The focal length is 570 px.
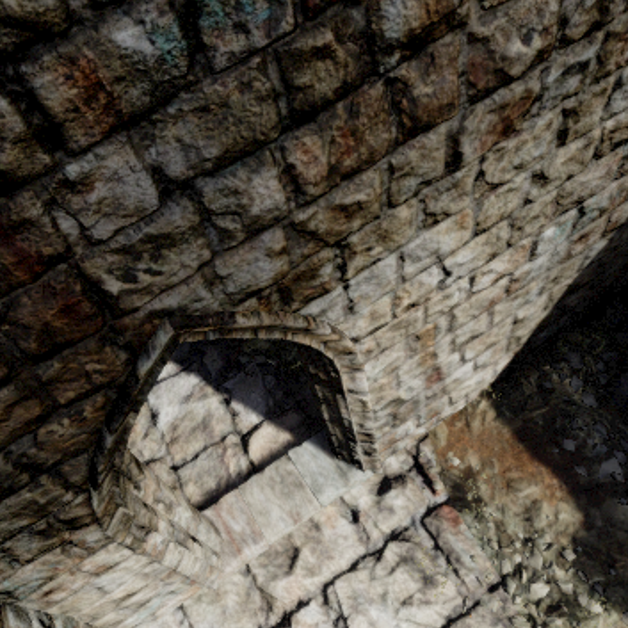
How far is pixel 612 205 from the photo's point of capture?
15.9 feet

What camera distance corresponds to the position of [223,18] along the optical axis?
6.04 feet

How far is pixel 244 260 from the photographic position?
2754 millimetres

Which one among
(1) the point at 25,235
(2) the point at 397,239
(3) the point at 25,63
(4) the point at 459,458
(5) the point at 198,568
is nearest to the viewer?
(3) the point at 25,63

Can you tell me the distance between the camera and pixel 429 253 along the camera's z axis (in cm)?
380

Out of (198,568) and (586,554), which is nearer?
(198,568)

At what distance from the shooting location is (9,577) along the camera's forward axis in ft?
12.2

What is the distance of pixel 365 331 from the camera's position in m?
4.16

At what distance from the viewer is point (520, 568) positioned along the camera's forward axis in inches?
235

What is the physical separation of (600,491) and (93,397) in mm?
5193

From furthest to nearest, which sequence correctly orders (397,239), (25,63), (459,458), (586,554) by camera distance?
(459,458)
(586,554)
(397,239)
(25,63)

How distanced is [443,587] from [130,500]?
3442mm

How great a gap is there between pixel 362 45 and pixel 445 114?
71 cm

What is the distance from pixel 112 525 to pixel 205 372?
12.4 ft

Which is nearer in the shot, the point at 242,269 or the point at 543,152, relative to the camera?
the point at 242,269

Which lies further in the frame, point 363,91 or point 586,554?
point 586,554

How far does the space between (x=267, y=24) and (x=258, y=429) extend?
5.61 meters

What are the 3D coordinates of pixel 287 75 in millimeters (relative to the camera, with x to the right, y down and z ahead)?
(-107, -944, 2149)

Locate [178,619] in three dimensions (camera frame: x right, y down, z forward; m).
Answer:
(-1.41, 3.07, 6.05)

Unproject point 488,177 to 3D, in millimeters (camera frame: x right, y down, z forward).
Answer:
(1026, -841, 3486)

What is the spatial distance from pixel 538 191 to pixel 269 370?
14.1 ft

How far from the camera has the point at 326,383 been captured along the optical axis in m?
4.80

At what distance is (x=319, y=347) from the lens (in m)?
3.88
